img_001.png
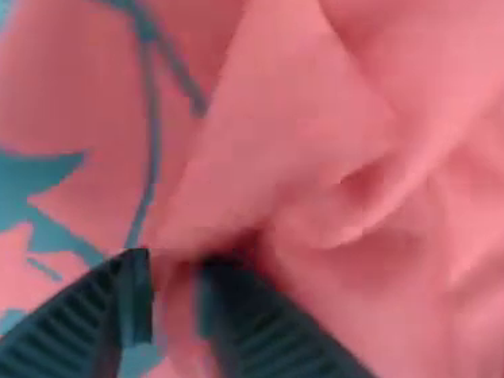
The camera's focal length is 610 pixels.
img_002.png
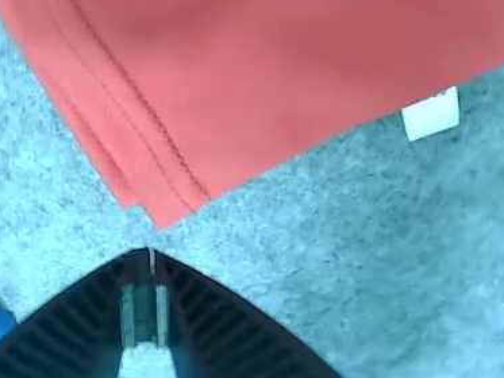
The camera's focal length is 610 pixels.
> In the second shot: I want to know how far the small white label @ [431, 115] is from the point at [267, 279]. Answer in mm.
Approx. 74 mm
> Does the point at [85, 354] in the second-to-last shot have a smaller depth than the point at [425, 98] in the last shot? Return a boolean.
True
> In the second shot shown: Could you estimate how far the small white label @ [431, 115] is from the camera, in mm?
Approx. 187 mm
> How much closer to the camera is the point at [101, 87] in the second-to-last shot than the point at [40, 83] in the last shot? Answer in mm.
22 mm
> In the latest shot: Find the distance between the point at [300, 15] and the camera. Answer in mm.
Approx. 162 mm
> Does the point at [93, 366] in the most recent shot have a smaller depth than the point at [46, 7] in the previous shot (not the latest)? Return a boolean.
True
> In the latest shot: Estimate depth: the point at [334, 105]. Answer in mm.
Approx. 175 mm
